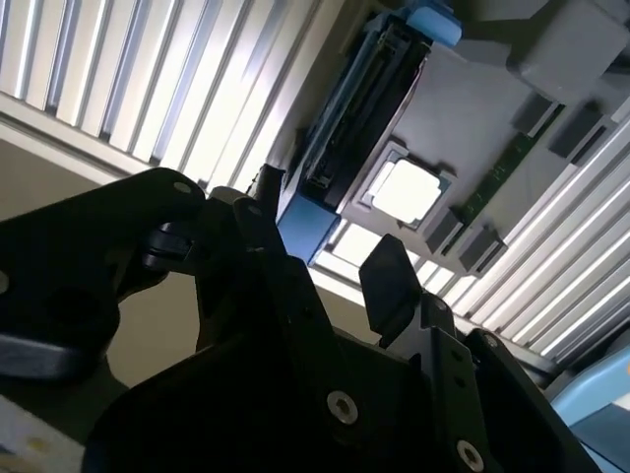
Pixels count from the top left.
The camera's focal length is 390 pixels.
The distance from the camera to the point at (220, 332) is 8.8 cm.
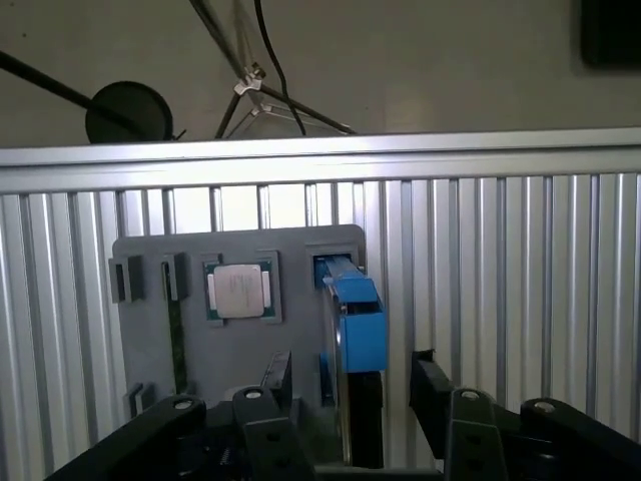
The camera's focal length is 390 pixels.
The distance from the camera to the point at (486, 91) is 114.2 cm.
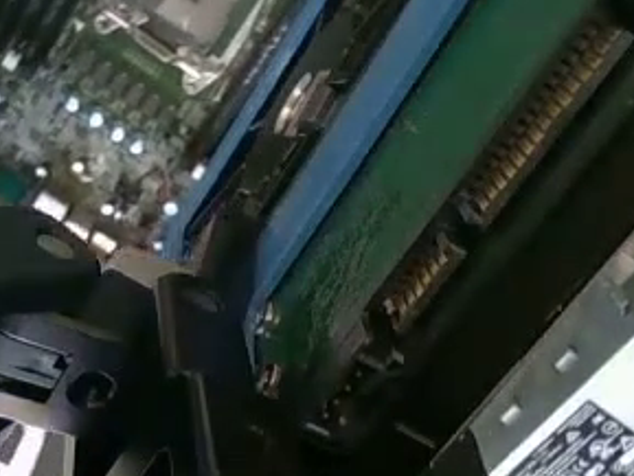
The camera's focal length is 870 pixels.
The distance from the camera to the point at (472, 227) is 9.9 cm.
